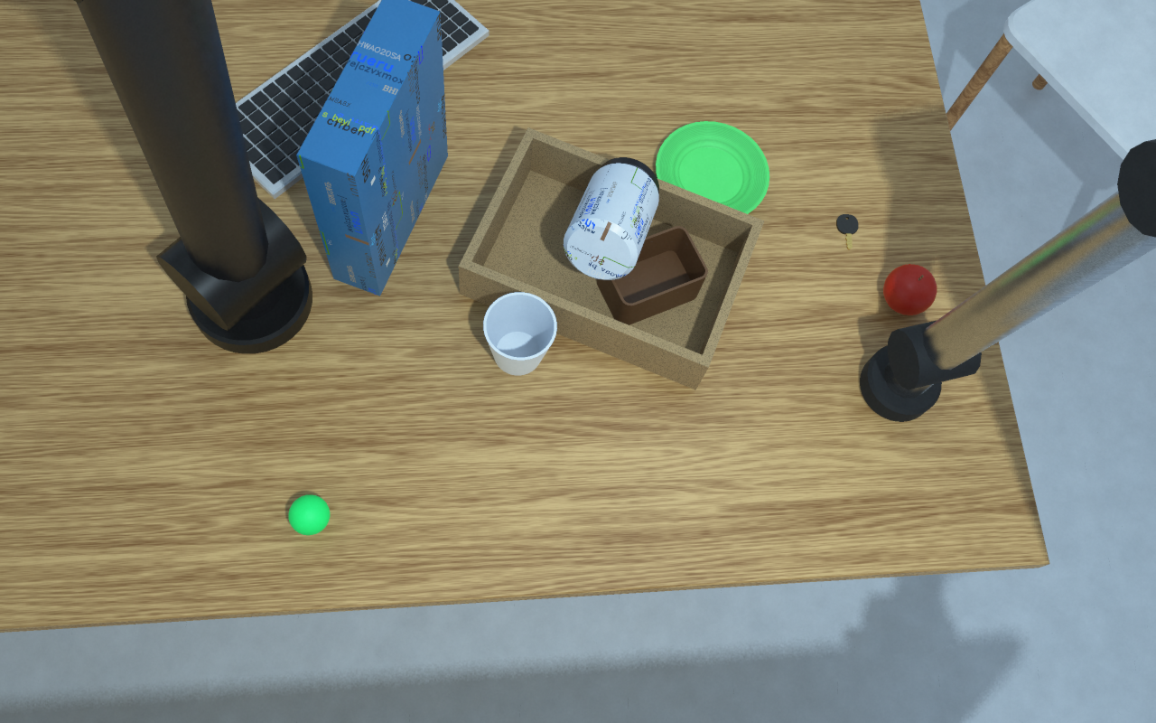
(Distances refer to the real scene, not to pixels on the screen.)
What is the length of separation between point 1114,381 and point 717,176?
4.140 ft

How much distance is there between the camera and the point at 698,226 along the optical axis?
1.271 meters

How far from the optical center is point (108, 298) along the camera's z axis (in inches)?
47.28

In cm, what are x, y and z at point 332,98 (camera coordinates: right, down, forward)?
(-23.5, -25.2, 100.6)

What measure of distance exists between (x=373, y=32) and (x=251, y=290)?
290mm

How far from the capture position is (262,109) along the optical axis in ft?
4.227

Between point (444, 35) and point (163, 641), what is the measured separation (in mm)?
1146

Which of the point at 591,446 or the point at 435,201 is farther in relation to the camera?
the point at 435,201

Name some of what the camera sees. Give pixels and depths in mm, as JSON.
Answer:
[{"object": "jar", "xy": [612, 219], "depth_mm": 1116}, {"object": "box", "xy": [378, 144], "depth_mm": 1015}]

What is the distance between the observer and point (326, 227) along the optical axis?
1.106 m

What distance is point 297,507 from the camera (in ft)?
3.591

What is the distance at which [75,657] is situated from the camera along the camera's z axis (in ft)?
5.852

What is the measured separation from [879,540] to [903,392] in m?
0.170

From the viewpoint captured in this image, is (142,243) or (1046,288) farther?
(142,243)

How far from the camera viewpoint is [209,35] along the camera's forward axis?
0.689 meters

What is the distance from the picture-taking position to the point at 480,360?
1.214 meters

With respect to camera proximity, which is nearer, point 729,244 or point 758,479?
point 758,479

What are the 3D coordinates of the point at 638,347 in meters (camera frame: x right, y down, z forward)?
(0.068, -0.016, 1.178)
